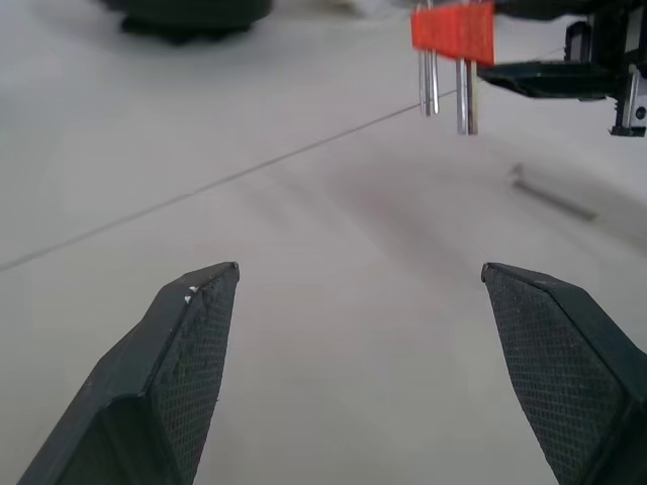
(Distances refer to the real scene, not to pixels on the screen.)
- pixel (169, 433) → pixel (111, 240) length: 18.8 centimeters.
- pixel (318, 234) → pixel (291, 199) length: 3.6 centimeters.
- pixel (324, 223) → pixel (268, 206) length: 3.8 centimeters.
